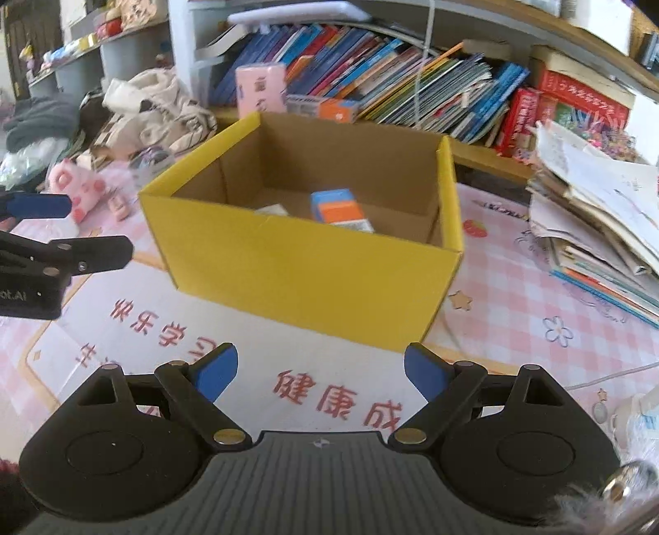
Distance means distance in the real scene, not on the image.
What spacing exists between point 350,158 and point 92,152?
1.953ft

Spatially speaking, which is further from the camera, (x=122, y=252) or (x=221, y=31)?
(x=221, y=31)

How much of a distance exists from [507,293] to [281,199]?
30.9cm

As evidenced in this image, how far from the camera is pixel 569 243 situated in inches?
11.19

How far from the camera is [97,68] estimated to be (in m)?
0.79

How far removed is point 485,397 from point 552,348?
0.26 m

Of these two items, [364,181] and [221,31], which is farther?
[221,31]

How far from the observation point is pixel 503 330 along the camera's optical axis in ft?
0.87

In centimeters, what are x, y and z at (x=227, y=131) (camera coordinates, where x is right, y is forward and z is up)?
(-10.0, 30.1, 15.8)

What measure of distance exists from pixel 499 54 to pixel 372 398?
0.61m

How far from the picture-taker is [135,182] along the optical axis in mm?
429

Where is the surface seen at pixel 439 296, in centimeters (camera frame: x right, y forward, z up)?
(7.9, 19.2, -1.4)

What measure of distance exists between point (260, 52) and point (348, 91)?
209 mm

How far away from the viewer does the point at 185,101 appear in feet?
1.72

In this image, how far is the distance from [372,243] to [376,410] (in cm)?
12.9

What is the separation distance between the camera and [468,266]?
1.069ft

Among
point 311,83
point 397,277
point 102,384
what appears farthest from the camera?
point 311,83

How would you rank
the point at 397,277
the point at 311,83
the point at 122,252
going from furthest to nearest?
the point at 311,83 → the point at 397,277 → the point at 122,252

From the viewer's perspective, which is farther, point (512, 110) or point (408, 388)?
point (512, 110)

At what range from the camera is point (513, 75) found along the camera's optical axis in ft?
1.21

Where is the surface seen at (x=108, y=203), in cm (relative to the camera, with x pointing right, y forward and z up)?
(-35.6, 42.0, 12.0)

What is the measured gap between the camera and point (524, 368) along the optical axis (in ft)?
0.27

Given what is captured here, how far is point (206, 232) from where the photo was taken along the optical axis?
21.5 centimetres
